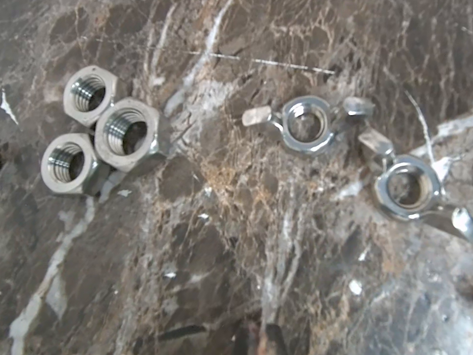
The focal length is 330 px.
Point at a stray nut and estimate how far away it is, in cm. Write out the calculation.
Pixel: (133, 129)
Opposite edges: (99, 119), (167, 155)
Apparent size = √((167 − 99)² + (155 − 119)²) = 77 px
Real size ≈ 2.8 cm
Depth = focal length × real size / apparent size = 330 × 2.8 / 77 = 12.0 cm
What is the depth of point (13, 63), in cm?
14.6
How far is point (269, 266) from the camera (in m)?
0.112
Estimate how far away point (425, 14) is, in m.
0.122
